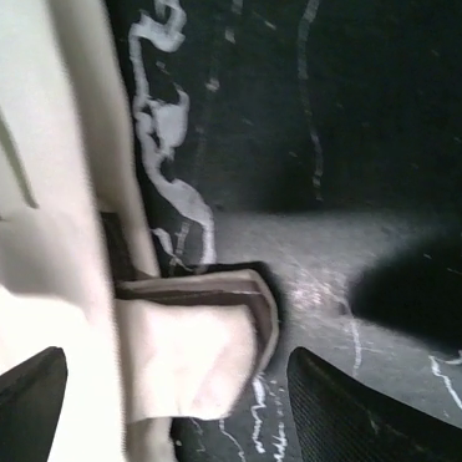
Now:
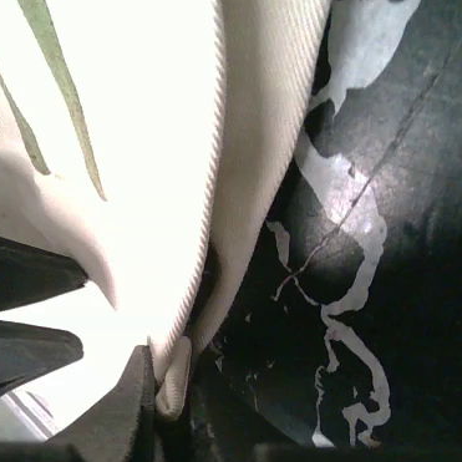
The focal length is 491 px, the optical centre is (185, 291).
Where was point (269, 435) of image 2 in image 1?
on the gripper
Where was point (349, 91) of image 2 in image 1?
[172, 148]
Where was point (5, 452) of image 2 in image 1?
on the gripper
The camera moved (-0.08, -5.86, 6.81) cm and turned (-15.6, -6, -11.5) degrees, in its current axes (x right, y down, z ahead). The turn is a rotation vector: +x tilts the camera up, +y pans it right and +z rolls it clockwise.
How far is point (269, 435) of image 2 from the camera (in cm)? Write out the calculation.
In image 1: it moves with the camera, so can't triangulate
Depth ≈ 8.1 cm
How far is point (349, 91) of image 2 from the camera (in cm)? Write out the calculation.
In image 1: (172, 148)
Lens distortion: small
With the camera's turn undone = (172, 148) rotated by (15.6, 6, 11.5) degrees = (273, -9)
Parallax in y = -9 − 91 = -100 px
Pixels from centre = -9 − 291 = -300 px
Depth = (focal length × move down − pixels from centre × move ahead) / parallax = (491 × (-5.86) − (-300) × 6.81) / (-100) = (-2877.26 − (-2043)) / (-100) = -834.26 / (-100) = 8.3 cm
